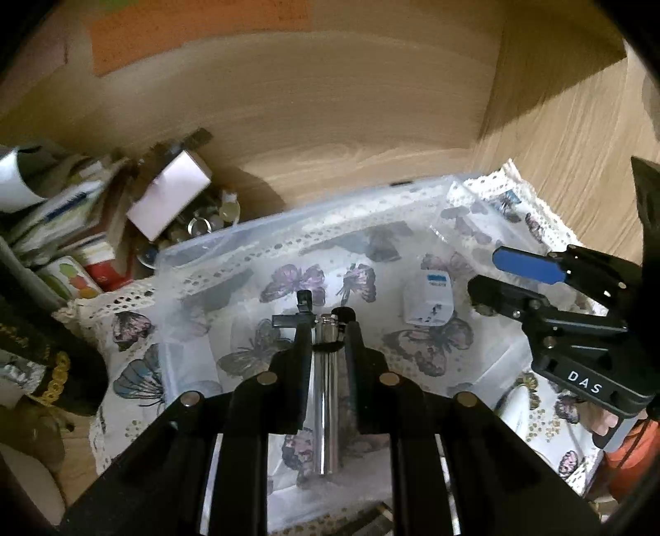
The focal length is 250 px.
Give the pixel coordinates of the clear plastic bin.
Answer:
[214,243]

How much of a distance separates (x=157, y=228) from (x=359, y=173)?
0.252 meters

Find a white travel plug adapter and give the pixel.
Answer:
(428, 303)

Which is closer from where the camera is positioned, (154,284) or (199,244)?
(199,244)

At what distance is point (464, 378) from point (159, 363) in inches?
9.13

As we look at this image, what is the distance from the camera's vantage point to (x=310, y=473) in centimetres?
11.8

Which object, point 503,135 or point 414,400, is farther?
point 503,135

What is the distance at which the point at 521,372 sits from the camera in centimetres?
16.1

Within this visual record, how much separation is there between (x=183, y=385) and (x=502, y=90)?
0.540 meters

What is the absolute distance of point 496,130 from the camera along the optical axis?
31.1 centimetres

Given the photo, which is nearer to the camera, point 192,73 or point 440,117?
point 192,73

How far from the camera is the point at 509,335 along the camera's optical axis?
0.185 meters

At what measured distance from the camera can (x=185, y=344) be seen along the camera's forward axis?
16.6cm

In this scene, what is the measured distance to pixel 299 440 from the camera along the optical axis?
0.436 feet

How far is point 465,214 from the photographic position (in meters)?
0.291

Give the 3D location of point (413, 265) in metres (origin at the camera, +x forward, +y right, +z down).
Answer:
(0.235, 0.080, -0.001)

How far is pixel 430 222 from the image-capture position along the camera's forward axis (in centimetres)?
27.5

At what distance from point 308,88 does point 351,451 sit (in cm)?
31.0

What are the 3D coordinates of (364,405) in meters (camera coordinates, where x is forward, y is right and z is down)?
(0.071, 0.011, 0.044)
